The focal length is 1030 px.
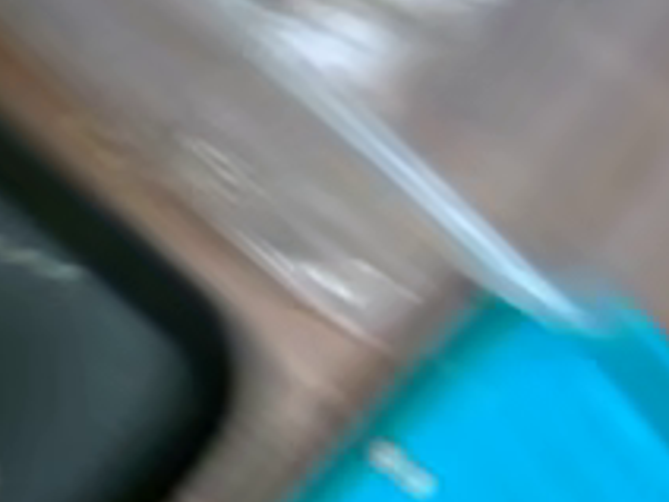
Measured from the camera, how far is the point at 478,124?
28.6cm

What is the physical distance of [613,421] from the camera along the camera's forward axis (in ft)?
1.00

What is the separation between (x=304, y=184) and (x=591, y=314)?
90 millimetres

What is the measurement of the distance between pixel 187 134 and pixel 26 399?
0.251 ft

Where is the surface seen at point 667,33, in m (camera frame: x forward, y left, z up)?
(0.321, -0.100, 0.064)

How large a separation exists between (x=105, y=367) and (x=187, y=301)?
0.03 meters

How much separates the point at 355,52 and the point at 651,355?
0.12 meters

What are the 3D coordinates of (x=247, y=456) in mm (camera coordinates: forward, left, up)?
(266, 23, -54)

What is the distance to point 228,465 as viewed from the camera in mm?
264

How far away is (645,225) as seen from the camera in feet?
1.03

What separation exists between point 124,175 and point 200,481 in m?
0.08

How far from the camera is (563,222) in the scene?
0.30 m

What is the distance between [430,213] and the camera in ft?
0.92

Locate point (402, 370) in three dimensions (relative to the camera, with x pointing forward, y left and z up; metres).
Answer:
(0.282, -0.019, -0.033)

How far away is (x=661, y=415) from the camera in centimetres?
30.5

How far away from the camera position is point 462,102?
0.930 ft

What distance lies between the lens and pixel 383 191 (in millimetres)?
272

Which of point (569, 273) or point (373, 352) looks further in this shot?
point (569, 273)

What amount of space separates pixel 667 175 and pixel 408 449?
0.12 m

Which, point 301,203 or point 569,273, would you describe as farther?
point 569,273

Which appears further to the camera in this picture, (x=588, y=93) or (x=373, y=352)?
(x=588, y=93)
